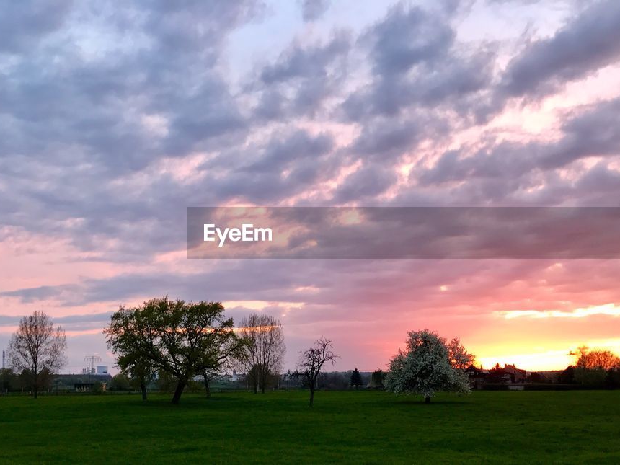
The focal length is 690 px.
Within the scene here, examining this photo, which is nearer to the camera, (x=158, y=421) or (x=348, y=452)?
(x=348, y=452)

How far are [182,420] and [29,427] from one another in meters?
10.1

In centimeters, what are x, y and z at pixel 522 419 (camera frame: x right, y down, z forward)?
(1498, 1326, 4839)

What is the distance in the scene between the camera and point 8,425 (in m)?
47.8

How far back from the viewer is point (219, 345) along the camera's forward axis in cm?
7792

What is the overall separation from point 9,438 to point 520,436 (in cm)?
2833

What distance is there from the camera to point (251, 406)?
6901 centimetres

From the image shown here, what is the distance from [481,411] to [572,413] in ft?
24.5

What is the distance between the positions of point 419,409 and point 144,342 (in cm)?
3184

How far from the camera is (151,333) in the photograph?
77.3 m

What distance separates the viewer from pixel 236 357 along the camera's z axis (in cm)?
7951

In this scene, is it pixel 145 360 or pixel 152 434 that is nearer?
pixel 152 434

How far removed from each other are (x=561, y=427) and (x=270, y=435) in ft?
58.5

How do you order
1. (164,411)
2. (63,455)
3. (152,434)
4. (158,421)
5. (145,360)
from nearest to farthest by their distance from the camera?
(63,455), (152,434), (158,421), (164,411), (145,360)

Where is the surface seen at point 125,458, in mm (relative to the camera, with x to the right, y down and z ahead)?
(-7860, 9659, 29657)

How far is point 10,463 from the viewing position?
28.5 metres

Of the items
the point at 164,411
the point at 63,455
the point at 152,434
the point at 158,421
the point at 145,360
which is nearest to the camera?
the point at 63,455

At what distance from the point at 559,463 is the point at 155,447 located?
18.4 meters

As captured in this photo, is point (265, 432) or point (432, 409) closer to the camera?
point (265, 432)

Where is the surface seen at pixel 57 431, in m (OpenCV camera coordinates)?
(-15.53, 12.27, 42.81)

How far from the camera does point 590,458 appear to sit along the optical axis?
94.0 ft

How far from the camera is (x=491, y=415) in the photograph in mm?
52881

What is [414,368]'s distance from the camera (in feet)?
253
